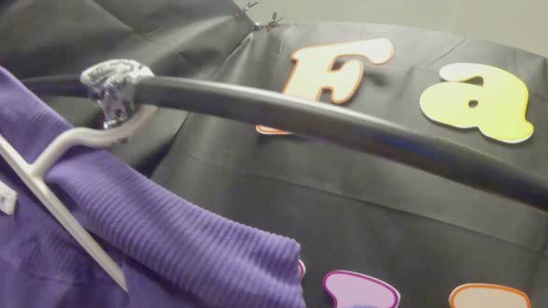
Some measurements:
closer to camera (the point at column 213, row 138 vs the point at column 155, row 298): The point at column 155, row 298
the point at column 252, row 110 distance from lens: 13 cm
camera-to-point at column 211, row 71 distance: 89 cm
